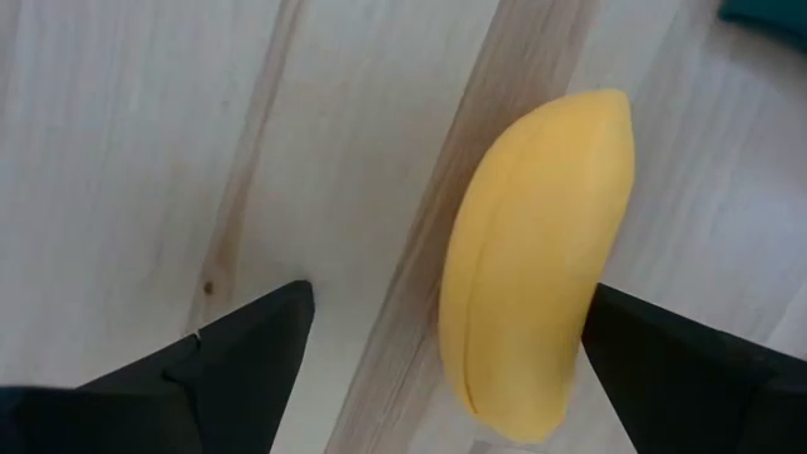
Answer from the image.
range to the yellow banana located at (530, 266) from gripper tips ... 31 millimetres
